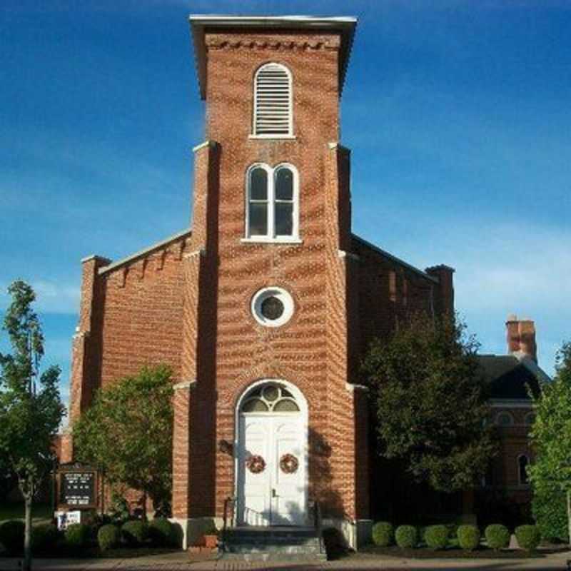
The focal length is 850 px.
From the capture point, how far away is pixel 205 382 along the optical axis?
24.5 meters

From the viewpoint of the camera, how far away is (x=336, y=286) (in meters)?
25.4

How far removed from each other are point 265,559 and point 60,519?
6.18 meters

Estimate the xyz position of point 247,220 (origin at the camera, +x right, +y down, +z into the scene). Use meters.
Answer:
(-1.18, -2.00, 26.33)

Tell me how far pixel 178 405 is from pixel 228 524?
359 cm

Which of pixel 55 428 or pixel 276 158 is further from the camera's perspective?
pixel 276 158

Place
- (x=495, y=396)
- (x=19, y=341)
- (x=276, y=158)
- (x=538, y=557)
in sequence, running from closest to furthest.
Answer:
(x=19, y=341) < (x=538, y=557) < (x=276, y=158) < (x=495, y=396)

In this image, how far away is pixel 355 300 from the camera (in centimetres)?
2550

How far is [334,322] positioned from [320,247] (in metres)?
2.48

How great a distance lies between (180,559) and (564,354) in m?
16.0

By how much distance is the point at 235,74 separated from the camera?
91.4 ft

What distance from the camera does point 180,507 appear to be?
76.7 feet

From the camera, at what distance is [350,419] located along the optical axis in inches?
943

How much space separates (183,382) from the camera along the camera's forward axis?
24312mm

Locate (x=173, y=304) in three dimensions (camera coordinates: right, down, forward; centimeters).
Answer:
(-382, 65, 2900)

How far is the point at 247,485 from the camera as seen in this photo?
80.0ft

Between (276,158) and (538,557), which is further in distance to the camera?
(276,158)

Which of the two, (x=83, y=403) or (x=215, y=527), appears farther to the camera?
(x=83, y=403)

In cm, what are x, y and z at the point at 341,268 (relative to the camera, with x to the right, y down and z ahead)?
(168, -50, 2539)

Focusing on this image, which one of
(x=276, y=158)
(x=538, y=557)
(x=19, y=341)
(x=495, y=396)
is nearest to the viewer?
(x=19, y=341)

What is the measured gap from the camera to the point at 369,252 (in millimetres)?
28969

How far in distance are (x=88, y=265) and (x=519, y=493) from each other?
1990cm

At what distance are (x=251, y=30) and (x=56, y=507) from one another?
16.4 m
